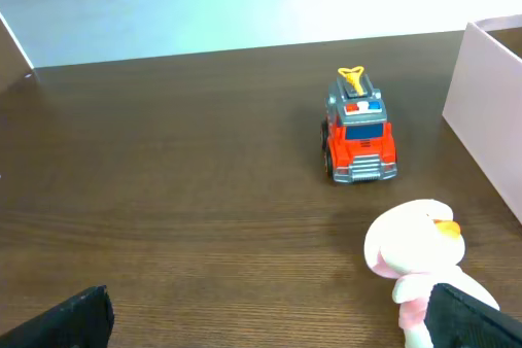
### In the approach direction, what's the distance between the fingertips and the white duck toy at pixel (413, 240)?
4 in.

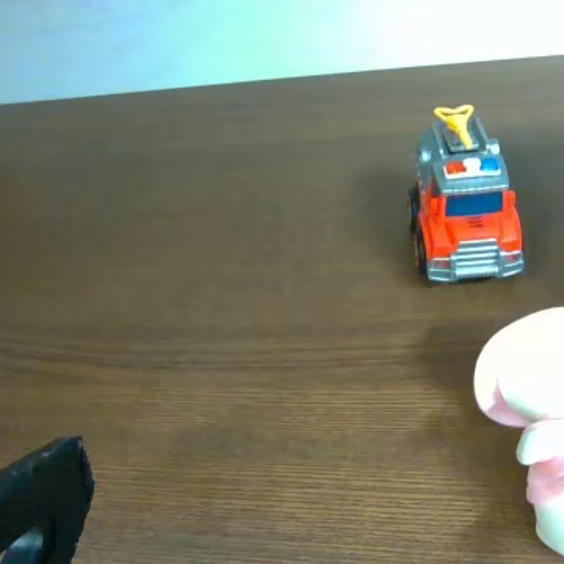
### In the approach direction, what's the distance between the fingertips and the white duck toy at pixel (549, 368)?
4 in.

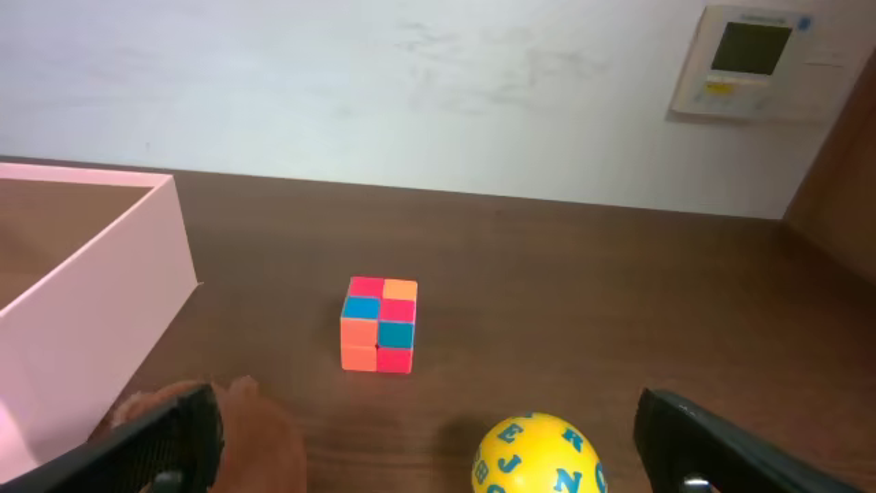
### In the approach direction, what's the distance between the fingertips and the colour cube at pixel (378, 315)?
7 in.

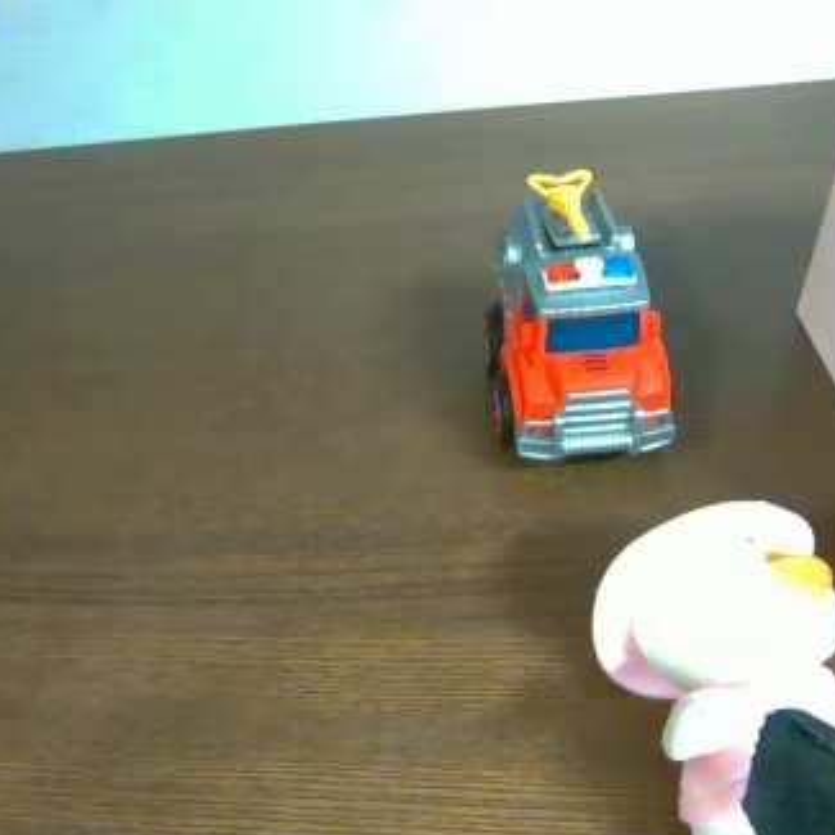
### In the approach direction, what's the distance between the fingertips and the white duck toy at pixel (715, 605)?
4 in.

